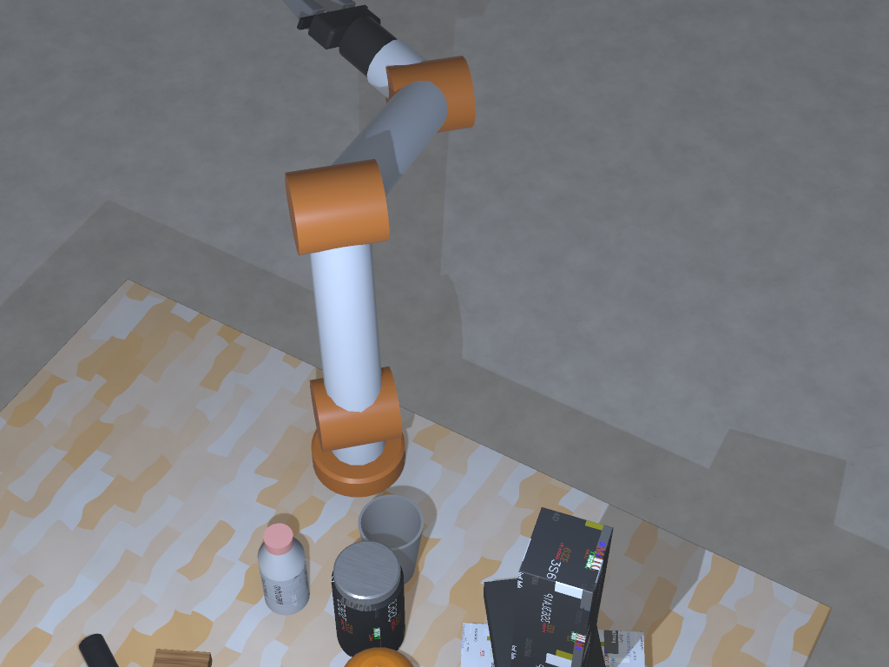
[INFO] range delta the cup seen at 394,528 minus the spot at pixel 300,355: -3.3ft
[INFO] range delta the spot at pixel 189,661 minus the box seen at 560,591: 0.7ft
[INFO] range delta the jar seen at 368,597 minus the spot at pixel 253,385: -1.1ft
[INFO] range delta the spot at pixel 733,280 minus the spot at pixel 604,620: 3.8ft
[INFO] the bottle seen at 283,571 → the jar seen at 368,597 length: 0.4ft
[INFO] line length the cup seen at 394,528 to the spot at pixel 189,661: 0.8ft
